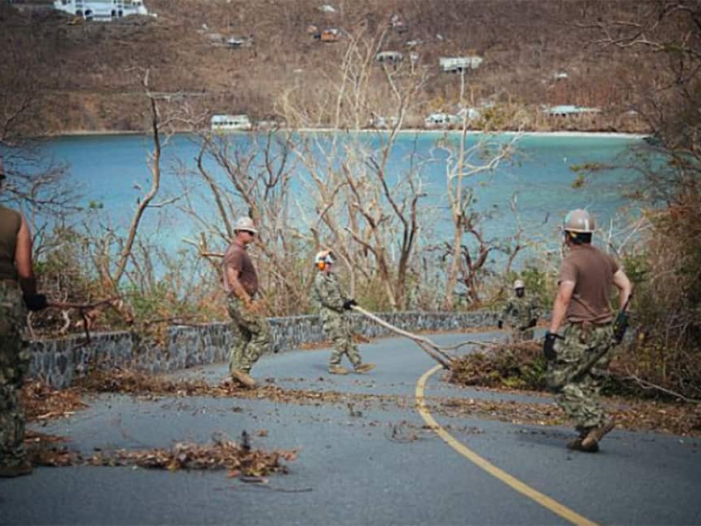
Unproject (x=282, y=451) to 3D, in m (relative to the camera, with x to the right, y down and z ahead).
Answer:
(-0.58, 1.61, 10.08)

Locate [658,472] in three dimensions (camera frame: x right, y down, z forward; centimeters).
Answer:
(256, 174, 979)

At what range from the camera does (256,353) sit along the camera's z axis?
54.6 feet

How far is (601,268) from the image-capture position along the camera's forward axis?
11.1m

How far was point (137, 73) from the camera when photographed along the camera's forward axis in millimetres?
32424

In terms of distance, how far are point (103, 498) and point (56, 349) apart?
7.74 metres

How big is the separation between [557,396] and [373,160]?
3577 centimetres

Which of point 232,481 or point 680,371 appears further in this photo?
point 680,371

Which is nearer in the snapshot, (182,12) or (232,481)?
(232,481)

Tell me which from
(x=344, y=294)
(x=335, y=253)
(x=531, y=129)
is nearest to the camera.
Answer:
(x=344, y=294)

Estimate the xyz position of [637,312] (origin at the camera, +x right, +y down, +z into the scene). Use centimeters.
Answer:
(471, 82, 1934)

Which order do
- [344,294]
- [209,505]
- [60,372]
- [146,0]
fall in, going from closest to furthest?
[209,505], [60,372], [344,294], [146,0]

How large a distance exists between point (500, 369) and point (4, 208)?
493 inches

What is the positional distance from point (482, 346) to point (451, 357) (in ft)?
4.43

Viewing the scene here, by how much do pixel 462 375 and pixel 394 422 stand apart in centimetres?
753

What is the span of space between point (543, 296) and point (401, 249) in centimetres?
661

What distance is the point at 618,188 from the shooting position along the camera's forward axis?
2705 cm

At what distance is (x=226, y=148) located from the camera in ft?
147

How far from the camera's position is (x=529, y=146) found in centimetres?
7822

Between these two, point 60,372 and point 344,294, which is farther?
point 344,294

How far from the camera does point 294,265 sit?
39777 mm

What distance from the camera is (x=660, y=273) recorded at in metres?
19.5

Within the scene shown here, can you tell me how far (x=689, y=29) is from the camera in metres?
20.4
